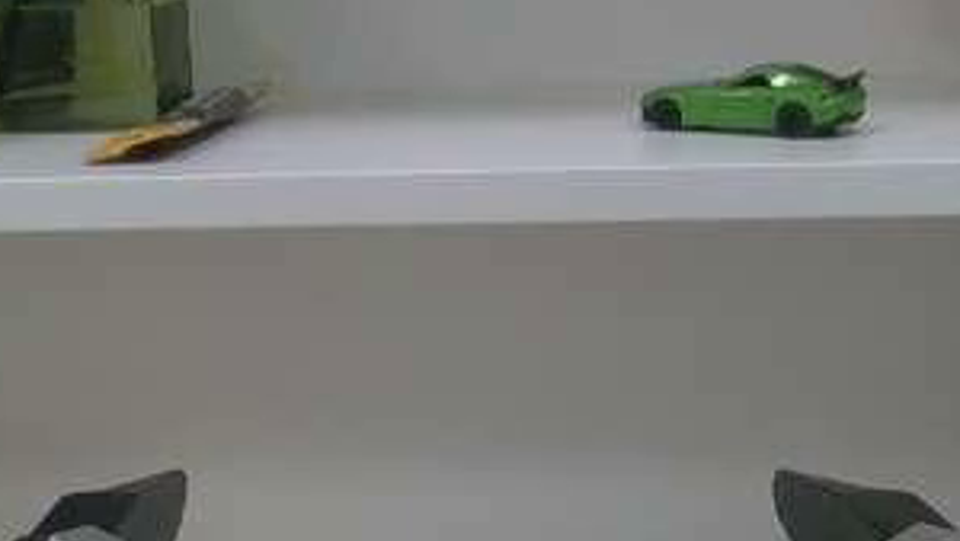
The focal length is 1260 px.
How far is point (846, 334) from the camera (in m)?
0.65
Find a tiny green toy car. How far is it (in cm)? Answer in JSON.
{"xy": [756, 100], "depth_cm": 45.3}
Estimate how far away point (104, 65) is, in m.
0.53
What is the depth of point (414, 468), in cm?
68.9
